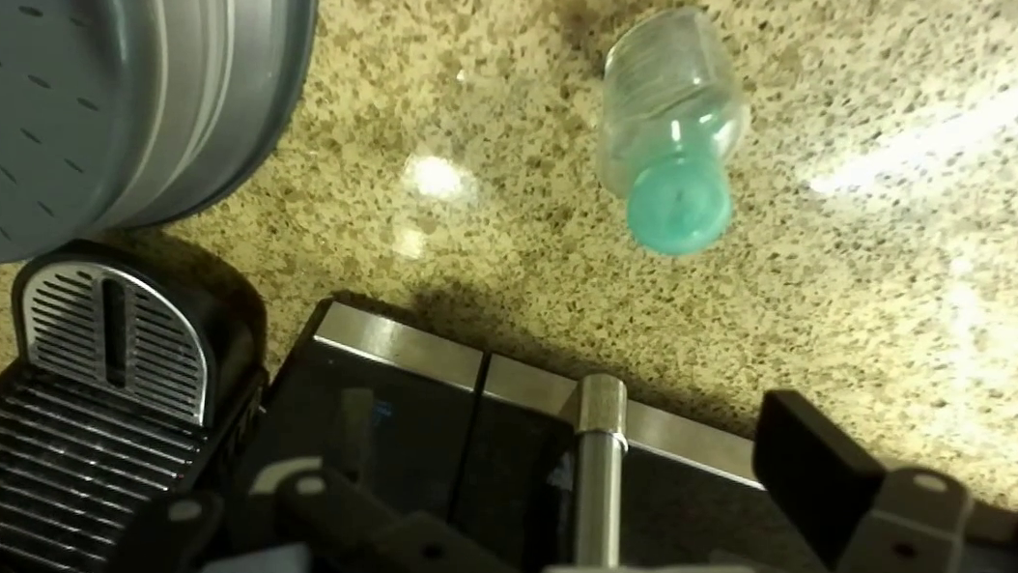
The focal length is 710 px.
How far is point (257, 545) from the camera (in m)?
0.111
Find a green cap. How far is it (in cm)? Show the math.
Position in the image: (680, 206)
Edges: (627, 202), (731, 202)
Size in the image = 731 - 627 = 104 px
Real size ≈ 2.3 cm
Depth = focal length · real size / size in the image = 710 · 2.3 / 104 = 15.7 cm
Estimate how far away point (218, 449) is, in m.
0.344
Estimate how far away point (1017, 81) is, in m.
0.229
